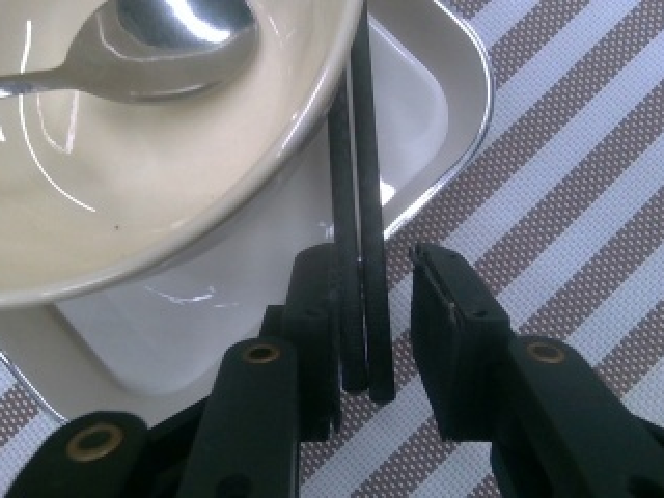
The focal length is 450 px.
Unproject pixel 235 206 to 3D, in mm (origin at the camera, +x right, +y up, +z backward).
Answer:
(-15, 7, -70)

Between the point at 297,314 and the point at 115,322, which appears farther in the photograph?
the point at 115,322

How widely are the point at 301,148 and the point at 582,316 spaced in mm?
107

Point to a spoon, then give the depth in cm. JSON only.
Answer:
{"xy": [133, 40], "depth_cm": 11.1}

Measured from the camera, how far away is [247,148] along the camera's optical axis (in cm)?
12.7

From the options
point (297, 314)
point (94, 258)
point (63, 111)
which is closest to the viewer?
point (297, 314)

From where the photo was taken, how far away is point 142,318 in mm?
136

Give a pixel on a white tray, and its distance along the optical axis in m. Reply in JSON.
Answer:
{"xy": [459, 125], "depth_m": 0.135}

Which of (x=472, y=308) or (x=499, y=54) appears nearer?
(x=472, y=308)

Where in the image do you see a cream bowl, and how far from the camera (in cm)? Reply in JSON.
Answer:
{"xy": [50, 208], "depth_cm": 12.1}

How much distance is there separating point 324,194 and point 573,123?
0.082 meters

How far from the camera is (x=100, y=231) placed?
0.122 m

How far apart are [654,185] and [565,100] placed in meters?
0.038

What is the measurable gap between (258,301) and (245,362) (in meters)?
0.070

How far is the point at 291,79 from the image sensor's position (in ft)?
0.399

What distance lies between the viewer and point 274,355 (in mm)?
69

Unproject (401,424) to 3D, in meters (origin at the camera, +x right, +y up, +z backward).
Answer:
(0.020, -0.051, -0.132)

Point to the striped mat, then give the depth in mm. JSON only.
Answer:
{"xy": [621, 208], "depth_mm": 139}

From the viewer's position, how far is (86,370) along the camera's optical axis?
0.129m

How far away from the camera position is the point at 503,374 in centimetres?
7.0

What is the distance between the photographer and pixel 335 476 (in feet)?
0.428
